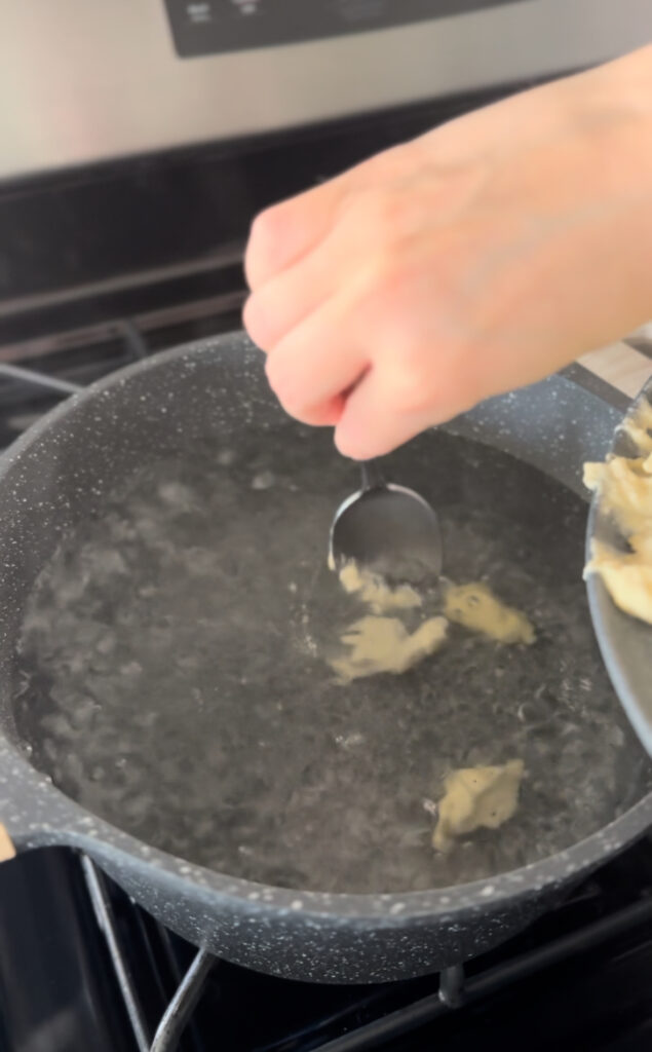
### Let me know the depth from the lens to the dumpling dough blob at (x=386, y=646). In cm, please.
49.1 cm

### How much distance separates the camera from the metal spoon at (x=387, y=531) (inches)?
20.3 in

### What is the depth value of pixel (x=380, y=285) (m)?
0.365 m

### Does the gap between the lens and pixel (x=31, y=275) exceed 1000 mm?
no

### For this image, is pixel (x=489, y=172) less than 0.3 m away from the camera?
no

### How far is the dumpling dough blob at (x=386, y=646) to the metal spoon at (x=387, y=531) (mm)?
45 mm

